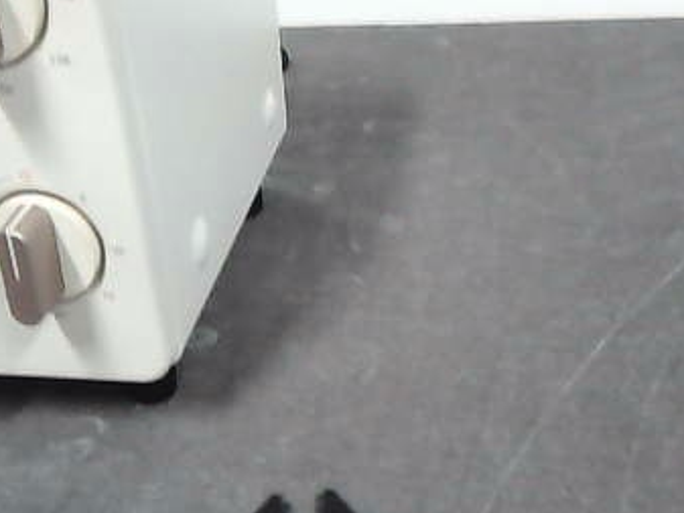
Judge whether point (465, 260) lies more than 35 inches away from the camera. No.
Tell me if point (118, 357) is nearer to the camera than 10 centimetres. No.
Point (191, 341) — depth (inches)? 14.1 inches.
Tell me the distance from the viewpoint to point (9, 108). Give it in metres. 0.249 metres.
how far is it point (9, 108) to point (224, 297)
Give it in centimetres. 15.3 centimetres.
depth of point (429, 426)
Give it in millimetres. 311 millimetres.
